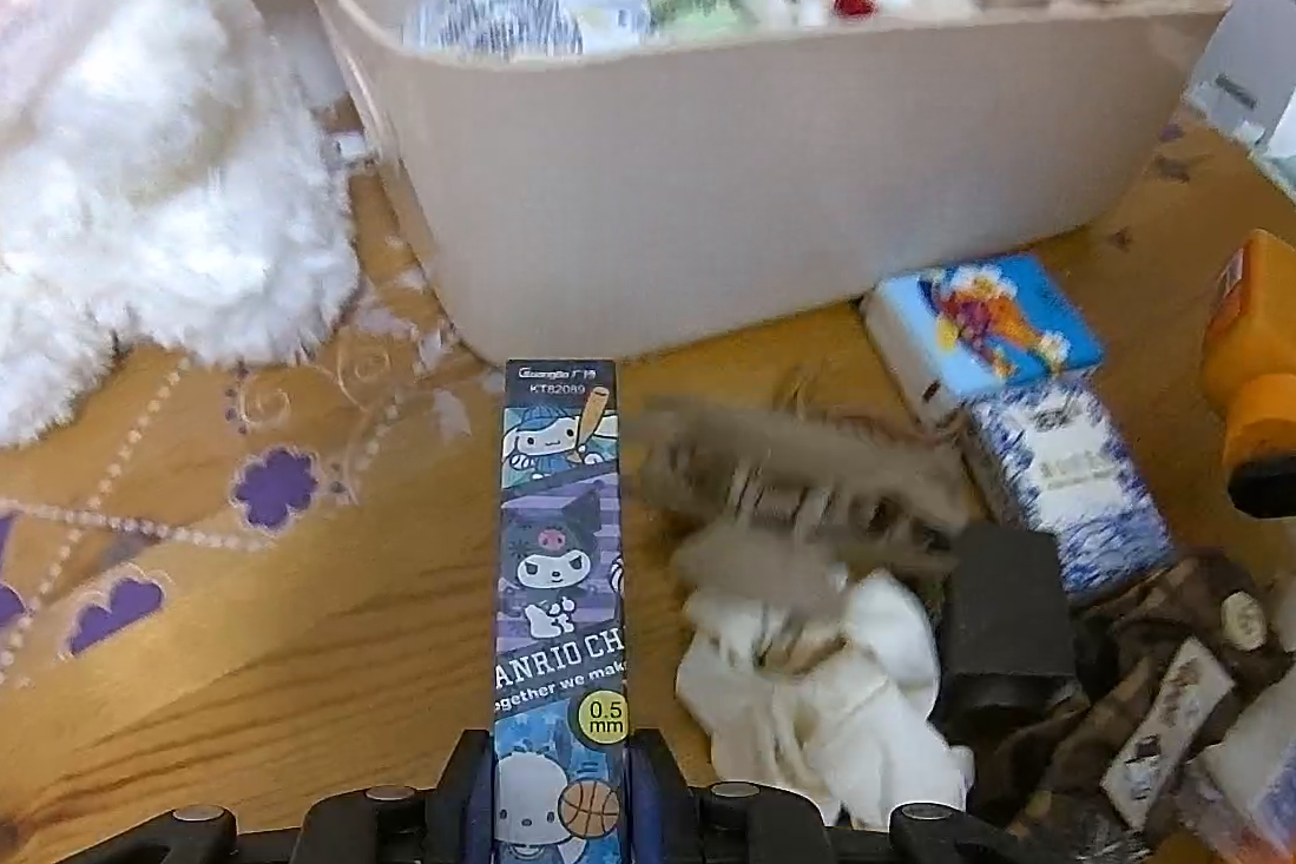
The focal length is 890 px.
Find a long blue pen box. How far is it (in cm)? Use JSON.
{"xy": [563, 644], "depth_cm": 14.4}
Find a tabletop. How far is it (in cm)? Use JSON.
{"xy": [330, 597], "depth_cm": 24.5}
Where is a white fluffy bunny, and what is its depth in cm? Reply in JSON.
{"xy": [83, 125], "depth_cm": 18.7}
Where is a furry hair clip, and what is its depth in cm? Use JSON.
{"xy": [790, 490], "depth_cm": 21.4}
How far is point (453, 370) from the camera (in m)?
0.281
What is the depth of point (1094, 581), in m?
0.215
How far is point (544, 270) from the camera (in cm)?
21.8
